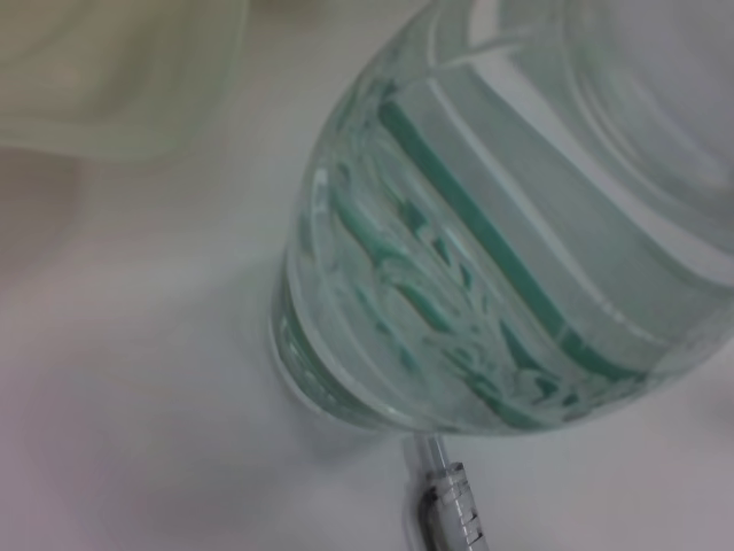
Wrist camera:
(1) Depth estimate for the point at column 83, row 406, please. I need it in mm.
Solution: 187 mm.
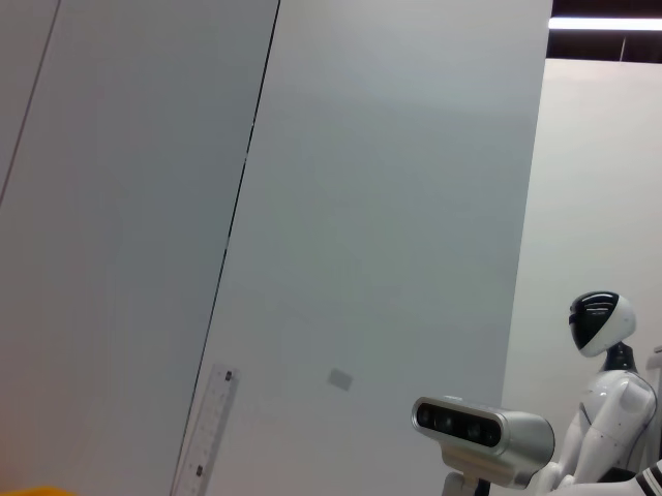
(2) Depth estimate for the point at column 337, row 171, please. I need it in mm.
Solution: 891 mm.
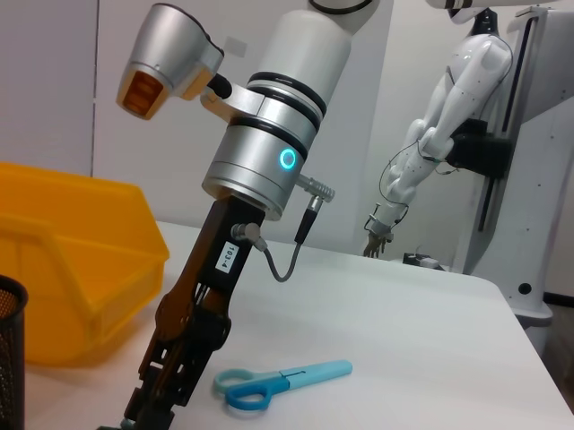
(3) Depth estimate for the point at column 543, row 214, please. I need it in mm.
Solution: 1856 mm.
